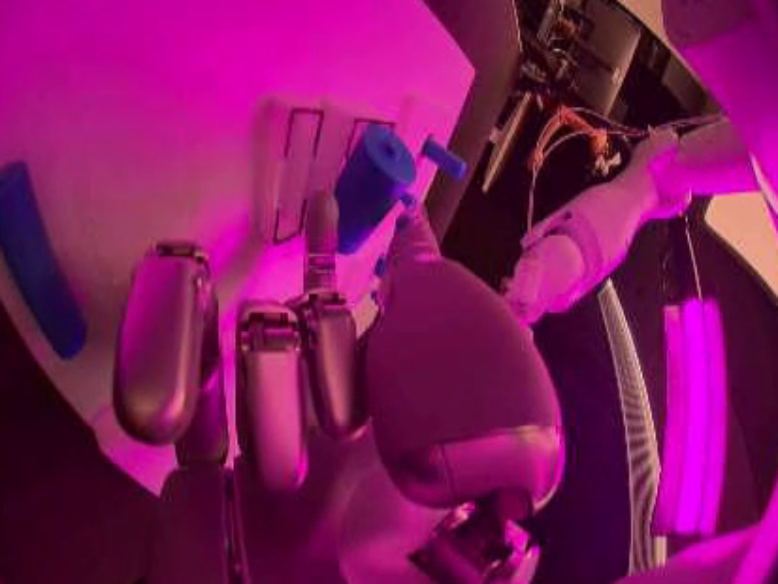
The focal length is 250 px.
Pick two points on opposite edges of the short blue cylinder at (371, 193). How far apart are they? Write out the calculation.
Real span ≈ 2.9 cm
Edge pixels: (339, 176), (390, 204)
Span in the image = sqrt((390 - 339)^2 + (204 - 176)^2) = 58 px
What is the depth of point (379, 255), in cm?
28.4
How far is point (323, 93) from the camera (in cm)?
11.0
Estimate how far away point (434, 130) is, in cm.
24.1
